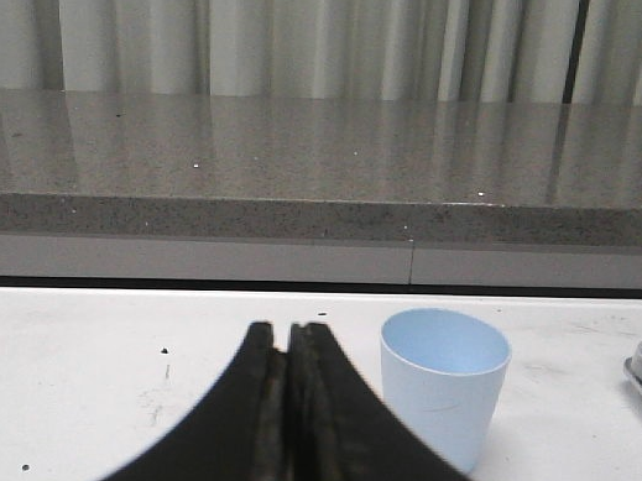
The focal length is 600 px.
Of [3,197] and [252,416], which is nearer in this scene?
[252,416]

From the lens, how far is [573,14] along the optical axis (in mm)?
1119

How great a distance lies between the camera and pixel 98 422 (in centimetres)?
40.6

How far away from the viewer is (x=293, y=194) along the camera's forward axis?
0.582m

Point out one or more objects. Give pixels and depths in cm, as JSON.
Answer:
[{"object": "cup", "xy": [443, 383], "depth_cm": 33.8}]

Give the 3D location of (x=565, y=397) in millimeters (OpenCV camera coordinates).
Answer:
(180, 115, 460)

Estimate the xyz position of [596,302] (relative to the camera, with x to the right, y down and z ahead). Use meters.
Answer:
(0.267, 0.060, 0.606)

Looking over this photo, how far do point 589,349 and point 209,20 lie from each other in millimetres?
879

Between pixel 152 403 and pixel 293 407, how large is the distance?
346 mm

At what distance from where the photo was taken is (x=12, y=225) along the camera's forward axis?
0.568 metres

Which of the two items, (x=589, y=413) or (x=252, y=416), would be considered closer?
(x=252, y=416)

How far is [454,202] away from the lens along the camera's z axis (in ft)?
1.890

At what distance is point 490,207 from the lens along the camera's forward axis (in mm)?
573

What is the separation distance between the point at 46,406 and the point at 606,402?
0.401m

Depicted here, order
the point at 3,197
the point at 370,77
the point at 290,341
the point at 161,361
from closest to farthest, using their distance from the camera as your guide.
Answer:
the point at 290,341 < the point at 161,361 < the point at 3,197 < the point at 370,77

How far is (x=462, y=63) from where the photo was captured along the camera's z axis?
1160mm

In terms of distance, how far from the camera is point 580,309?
0.590m

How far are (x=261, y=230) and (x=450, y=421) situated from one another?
0.285 m
